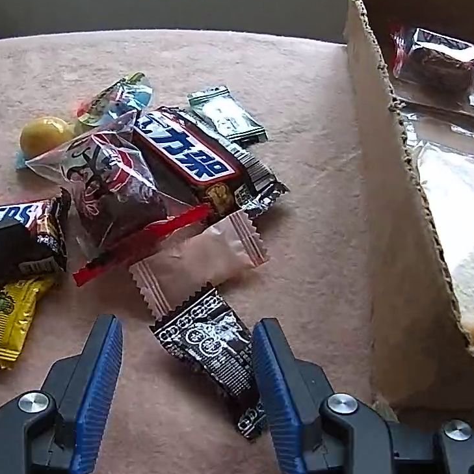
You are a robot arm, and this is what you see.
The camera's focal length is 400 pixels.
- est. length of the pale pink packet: 5 cm.
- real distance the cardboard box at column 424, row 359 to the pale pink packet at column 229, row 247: 8 cm.
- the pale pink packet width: 2 cm.
